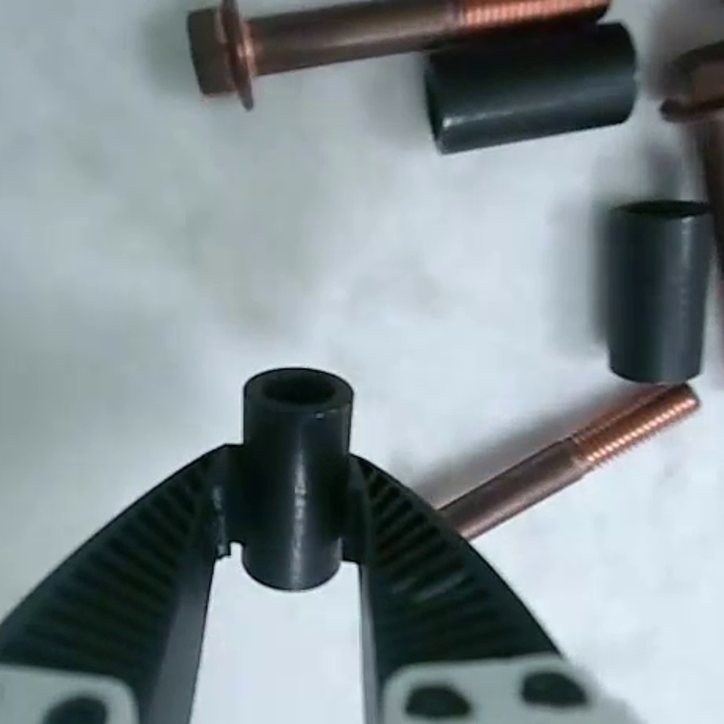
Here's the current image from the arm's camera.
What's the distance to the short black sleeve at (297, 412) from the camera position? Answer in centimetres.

11.6

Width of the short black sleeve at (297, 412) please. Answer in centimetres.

2.1

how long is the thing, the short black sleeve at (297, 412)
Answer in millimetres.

41

